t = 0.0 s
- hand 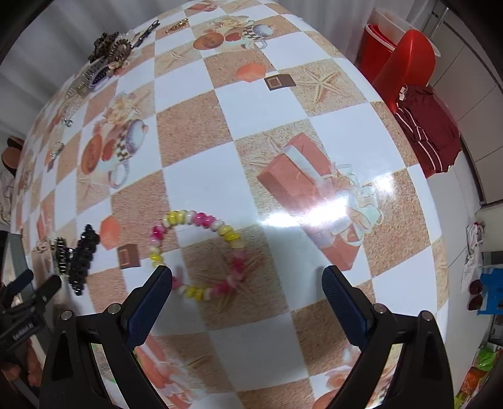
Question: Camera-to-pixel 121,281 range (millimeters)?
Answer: 139 millimetres

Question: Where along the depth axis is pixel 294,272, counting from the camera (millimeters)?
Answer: 125 millimetres

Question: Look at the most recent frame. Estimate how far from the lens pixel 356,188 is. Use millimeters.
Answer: 125 millimetres

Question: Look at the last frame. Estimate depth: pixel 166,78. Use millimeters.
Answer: 169 millimetres

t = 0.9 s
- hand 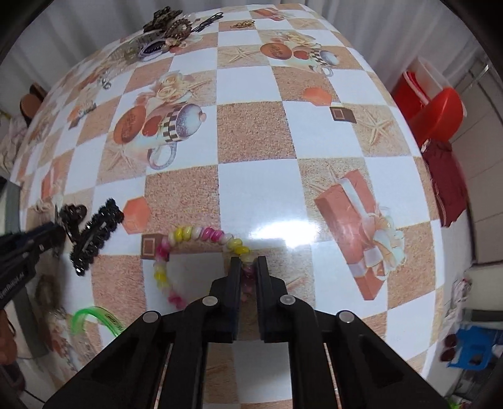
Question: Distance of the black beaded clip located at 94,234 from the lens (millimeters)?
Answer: 132 millimetres

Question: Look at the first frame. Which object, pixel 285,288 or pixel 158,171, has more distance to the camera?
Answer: Pixel 158,171

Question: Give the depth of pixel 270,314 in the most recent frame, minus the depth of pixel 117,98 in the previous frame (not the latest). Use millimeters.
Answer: -103 millimetres

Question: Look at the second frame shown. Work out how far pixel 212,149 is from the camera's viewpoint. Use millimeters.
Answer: 151 millimetres

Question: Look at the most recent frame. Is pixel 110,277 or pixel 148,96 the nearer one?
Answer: Pixel 110,277

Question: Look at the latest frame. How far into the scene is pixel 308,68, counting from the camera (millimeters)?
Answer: 174 millimetres

